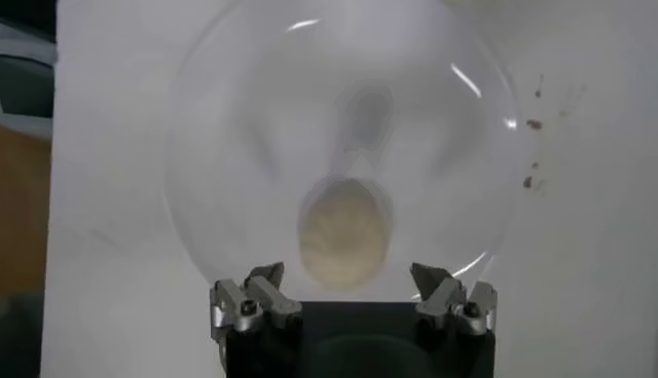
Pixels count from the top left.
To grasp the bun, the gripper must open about 9.0 centimeters.
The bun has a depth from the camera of 31.3 centimeters.
